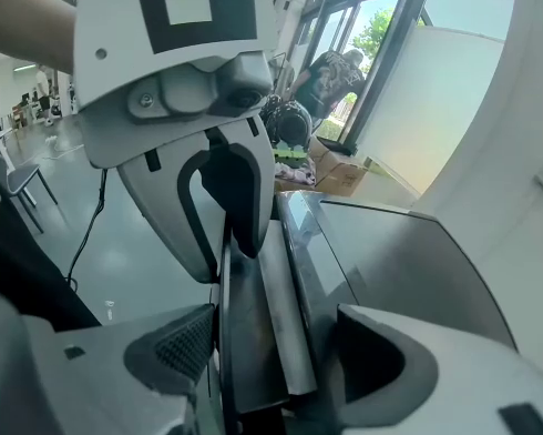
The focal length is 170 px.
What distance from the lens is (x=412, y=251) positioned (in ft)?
0.619

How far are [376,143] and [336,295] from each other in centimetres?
148.5

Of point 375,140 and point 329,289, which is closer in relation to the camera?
point 329,289

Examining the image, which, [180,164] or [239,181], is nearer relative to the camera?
[180,164]

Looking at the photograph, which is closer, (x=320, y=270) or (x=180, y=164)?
(x=180, y=164)

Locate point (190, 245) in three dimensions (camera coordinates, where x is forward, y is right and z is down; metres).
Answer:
(0.111, -0.058, 0.020)

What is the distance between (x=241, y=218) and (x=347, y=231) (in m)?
0.118

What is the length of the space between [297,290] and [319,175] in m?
1.053

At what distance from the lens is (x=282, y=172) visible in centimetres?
99.3

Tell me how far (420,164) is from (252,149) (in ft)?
4.149

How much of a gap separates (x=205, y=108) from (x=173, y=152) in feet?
0.112

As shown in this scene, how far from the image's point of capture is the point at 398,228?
0.224 m

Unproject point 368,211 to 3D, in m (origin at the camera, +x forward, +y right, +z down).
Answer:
(0.230, 0.146, -0.010)

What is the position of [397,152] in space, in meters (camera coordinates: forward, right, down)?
(1.007, 0.917, -0.483)

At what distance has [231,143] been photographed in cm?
11.5

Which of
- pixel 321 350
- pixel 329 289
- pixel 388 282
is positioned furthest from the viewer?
pixel 388 282

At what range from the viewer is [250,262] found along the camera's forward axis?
0.480 feet

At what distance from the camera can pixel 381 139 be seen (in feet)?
3.653

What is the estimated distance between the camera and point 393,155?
1.038 meters

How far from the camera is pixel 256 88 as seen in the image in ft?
0.282

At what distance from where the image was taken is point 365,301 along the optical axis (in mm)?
113

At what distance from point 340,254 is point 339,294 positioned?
43 mm

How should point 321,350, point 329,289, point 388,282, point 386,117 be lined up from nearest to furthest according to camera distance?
point 321,350 < point 329,289 < point 388,282 < point 386,117
